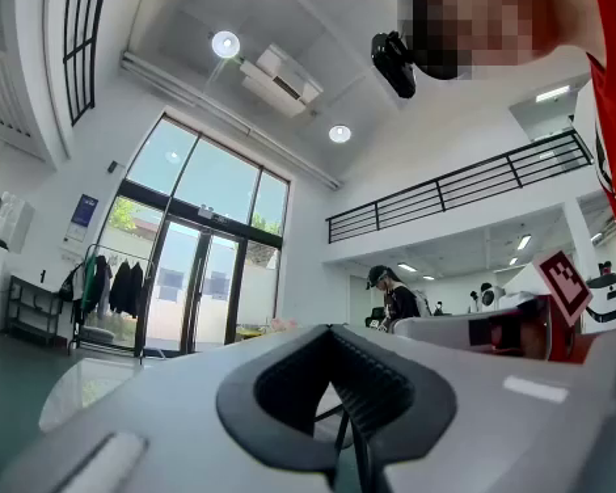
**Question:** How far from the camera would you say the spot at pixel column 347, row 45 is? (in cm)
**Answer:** Around 298.5 cm

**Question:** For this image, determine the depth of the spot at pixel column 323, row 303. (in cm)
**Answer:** Around 505.6 cm

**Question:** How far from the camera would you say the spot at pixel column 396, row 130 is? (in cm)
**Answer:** Around 459.2 cm

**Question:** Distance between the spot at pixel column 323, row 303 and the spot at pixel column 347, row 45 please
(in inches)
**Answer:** Around 245.2 in

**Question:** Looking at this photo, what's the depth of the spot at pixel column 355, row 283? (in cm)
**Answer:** Around 614.3 cm

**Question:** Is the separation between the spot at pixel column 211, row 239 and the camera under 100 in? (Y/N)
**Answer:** N

